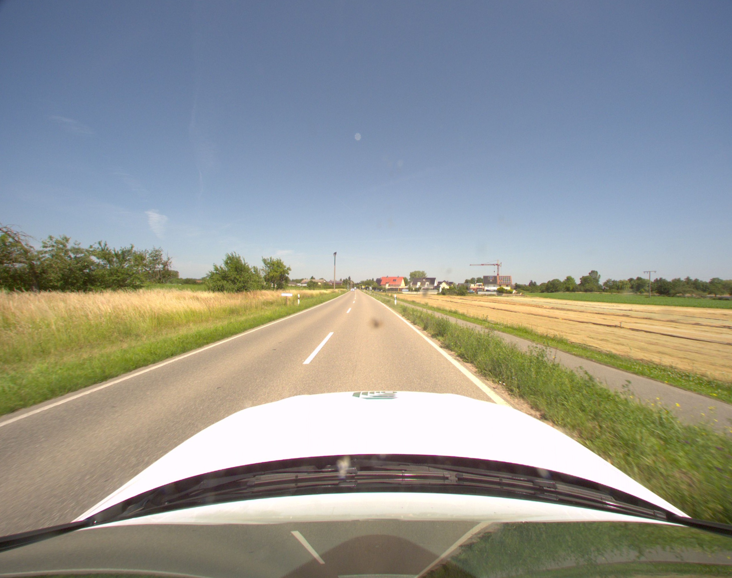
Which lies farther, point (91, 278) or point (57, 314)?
point (91, 278)

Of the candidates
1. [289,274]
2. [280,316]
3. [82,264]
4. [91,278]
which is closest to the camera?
[280,316]

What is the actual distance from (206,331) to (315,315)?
6.84 metres

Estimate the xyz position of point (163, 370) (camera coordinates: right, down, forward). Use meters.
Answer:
(-4.00, 1.58, 5.28)

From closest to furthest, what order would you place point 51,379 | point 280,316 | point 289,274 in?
point 51,379 < point 280,316 < point 289,274

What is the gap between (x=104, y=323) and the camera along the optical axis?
9147 millimetres

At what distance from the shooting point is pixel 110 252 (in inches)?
834

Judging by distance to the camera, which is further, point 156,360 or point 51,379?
point 156,360

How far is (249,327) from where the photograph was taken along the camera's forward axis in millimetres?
10628

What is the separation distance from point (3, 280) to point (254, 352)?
19.6m

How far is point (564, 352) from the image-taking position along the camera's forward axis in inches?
356

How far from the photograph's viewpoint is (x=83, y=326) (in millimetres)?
8569

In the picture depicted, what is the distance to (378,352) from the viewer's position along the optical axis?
6.63 meters

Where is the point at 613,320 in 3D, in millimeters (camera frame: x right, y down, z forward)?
(21316, 2851, 24049)

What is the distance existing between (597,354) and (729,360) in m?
5.17

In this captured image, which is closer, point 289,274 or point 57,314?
point 57,314

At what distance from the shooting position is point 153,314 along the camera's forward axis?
11.1 meters

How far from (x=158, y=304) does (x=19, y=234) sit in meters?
12.4

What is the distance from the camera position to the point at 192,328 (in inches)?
424

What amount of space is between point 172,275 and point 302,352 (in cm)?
6986

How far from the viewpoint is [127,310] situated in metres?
9.84

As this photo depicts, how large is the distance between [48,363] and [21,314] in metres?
4.75

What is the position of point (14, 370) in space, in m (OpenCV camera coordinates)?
(-7.19, 1.66, 5.53)
